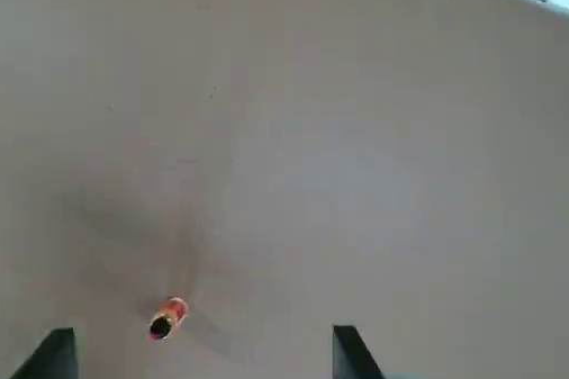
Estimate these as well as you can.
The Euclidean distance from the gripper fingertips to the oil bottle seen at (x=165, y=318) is 389 mm.
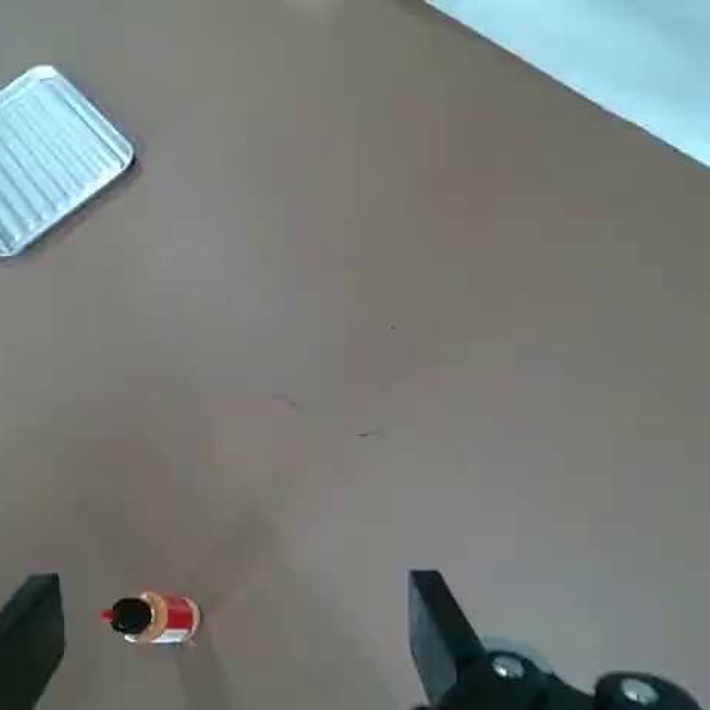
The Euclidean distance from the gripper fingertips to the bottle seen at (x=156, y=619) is 266 mm.
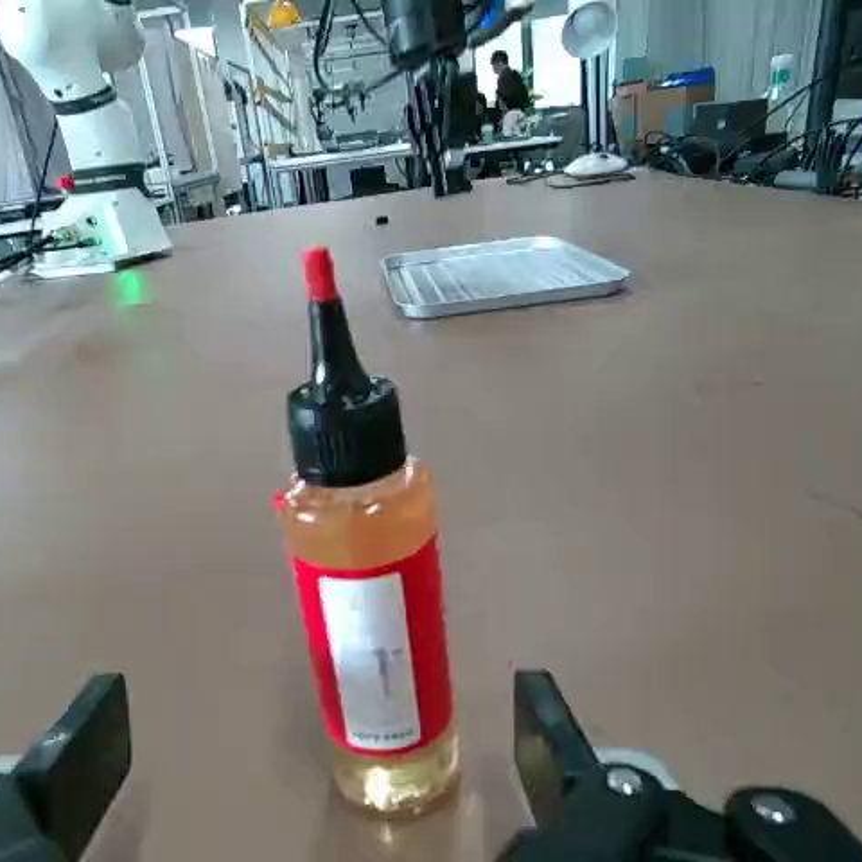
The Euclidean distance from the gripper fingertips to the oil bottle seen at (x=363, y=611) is 26 mm.
